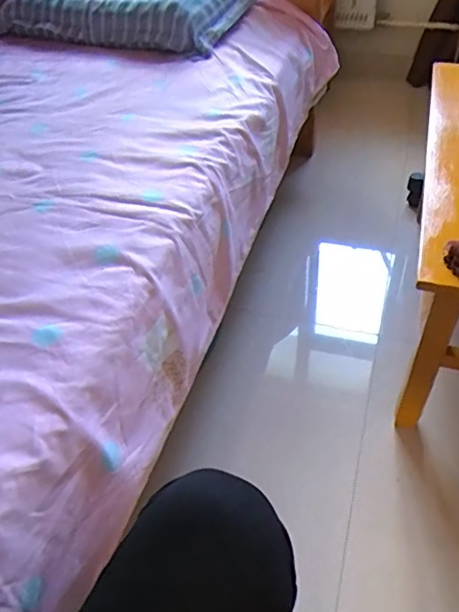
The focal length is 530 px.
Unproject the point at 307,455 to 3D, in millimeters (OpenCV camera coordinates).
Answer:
(143, 275, 975)

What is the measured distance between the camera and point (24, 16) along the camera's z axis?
50.18 inches

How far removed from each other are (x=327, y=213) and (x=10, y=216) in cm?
122.3

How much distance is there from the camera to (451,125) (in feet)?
3.196

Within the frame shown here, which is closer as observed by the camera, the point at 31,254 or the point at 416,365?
the point at 31,254

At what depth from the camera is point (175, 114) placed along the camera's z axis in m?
1.060

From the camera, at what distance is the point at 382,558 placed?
85.8cm

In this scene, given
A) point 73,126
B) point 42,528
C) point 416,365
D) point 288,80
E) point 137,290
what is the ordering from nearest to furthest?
point 42,528 → point 137,290 → point 416,365 → point 73,126 → point 288,80

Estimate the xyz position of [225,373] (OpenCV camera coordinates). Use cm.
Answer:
(-0.8, 14.3, 112.2)

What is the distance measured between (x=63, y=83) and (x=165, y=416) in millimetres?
780

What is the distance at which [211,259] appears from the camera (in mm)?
863

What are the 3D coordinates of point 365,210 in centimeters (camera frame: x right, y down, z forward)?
(48.0, -33.5, 182.7)

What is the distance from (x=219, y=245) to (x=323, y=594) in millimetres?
569

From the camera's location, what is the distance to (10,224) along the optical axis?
2.634 ft

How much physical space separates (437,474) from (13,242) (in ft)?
2.644

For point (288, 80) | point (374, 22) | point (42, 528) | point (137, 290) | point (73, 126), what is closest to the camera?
point (42, 528)

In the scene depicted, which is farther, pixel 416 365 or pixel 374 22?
pixel 374 22

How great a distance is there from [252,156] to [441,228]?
1.244ft

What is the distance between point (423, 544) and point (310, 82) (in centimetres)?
106.4

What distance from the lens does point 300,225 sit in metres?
1.772

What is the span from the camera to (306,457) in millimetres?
972

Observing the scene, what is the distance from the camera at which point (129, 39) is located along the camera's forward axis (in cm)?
123.4

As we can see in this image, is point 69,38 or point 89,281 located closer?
point 89,281
